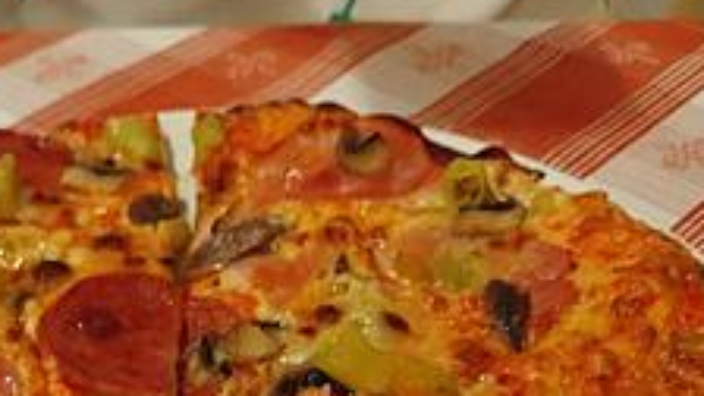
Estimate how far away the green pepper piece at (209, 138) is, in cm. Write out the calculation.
Opposite edges: (208, 112), (199, 160)
Real size ≈ 1.9 cm
Size in pixels = √((208 - 199)² + (160 - 112)²) = 49 px
Focal length ≈ 800 px
Distance = focal length × real size / size in pixels = 800 × 1.9 / 49 = 31.0 cm
